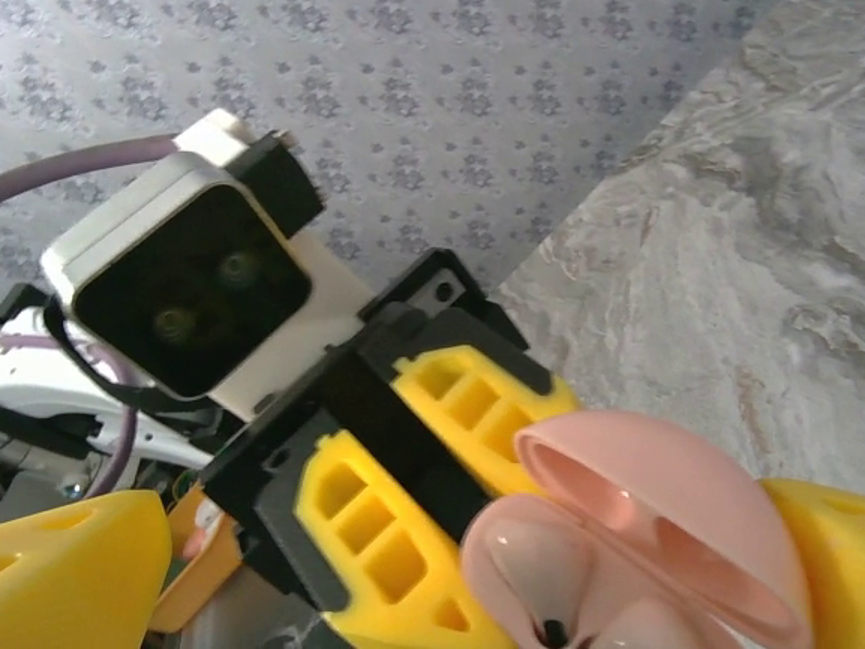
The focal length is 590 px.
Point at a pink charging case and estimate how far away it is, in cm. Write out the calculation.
Position in the image: (691, 543)
Opposite edges: (637, 414), (637, 619)
Span in pixels = 619 - 414 = 205 px
Real span: about 2.9 cm
Distance from the camera = focal length * real span / span in pixels = 590 * 2.9 / 205 = 8.3 cm
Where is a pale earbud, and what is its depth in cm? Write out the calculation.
Position in the image: (544, 559)
Opposite edges: (515, 593), (590, 549)
Span in pixels = sqrt((590 - 515)^2 + (593 - 549)^2) = 87 px
Real span: about 1.3 cm
Distance from the camera = focal length * real span / span in pixels = 590 * 1.3 / 87 = 8.8 cm
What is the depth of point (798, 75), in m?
0.553
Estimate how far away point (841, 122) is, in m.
0.491
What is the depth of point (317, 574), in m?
0.114
